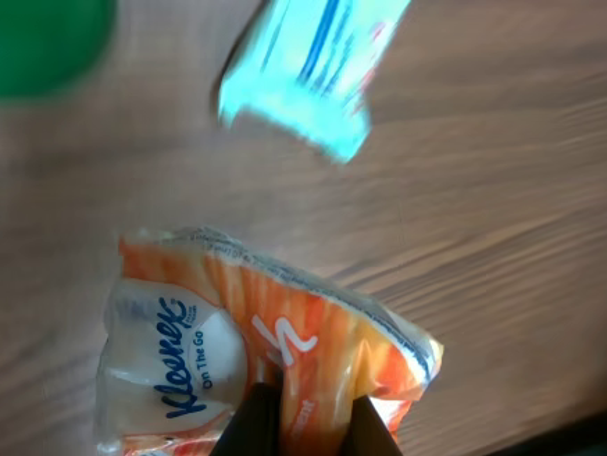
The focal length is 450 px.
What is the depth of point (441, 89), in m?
0.250
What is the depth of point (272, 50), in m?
0.189
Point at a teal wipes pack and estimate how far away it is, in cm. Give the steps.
Position in the image: (297, 78)
Opposite edges: (244, 41), (369, 79)
Size in the image = √((369 - 244)² + (79 - 41)²) = 131 px
Actual size ≈ 5.7 cm
Distance = focal length × actual size / size in the image = 450 × 5.7 / 131 = 19.6 cm
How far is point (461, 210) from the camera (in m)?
0.282
